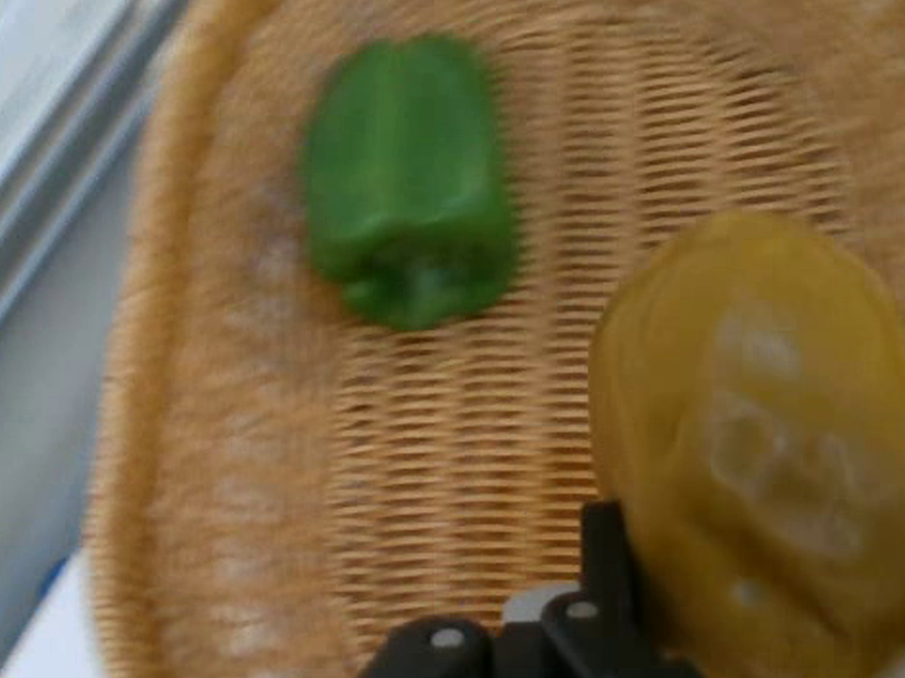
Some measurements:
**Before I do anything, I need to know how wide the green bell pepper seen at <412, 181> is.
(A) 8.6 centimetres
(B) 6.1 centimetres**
B

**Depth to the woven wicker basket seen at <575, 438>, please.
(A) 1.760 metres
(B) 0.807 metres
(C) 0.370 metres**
C

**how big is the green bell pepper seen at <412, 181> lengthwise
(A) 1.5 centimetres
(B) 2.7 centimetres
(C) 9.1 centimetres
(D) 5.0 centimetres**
C

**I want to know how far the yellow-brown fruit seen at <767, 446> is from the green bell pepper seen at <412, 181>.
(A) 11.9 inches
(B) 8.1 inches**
B

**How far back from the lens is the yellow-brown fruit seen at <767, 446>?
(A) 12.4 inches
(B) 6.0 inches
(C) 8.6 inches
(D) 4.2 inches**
B

